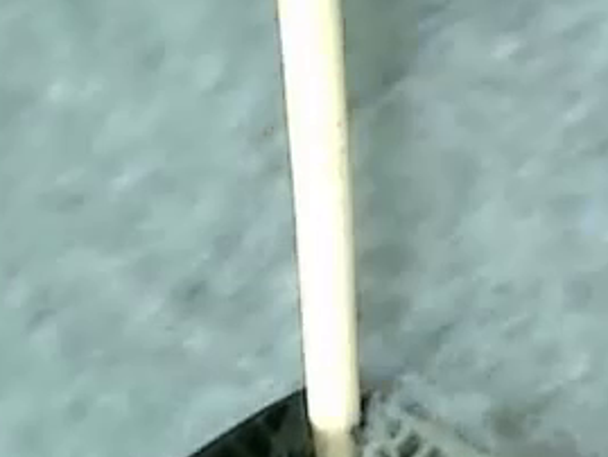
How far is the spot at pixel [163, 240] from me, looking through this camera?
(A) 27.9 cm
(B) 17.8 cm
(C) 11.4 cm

(C) 11.4 cm

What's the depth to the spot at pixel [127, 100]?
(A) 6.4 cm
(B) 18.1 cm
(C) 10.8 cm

(C) 10.8 cm

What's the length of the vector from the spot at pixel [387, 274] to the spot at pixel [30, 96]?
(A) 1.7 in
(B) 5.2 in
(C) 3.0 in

(A) 1.7 in

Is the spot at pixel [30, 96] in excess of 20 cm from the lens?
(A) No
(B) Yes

(A) No

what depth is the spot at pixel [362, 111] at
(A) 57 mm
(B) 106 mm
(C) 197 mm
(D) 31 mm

(B) 106 mm

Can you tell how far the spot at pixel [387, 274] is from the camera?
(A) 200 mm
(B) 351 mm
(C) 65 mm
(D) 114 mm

(D) 114 mm

